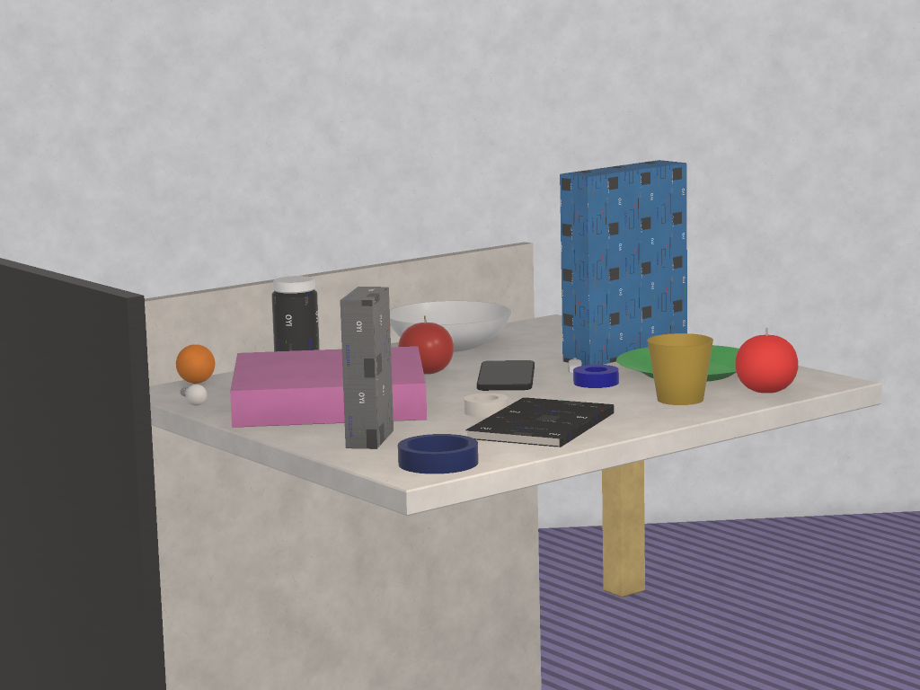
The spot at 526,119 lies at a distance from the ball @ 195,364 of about 2.34 m.
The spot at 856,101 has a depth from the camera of 5.24 m.
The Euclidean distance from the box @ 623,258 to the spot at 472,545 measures 0.66 m.
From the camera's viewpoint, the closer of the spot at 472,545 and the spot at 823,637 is the spot at 472,545.
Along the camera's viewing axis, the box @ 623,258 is 3.06 m out.
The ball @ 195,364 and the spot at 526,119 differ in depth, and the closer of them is the ball @ 195,364.
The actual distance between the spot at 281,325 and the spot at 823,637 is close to 1.93 m.
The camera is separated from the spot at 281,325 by 3.05 m.
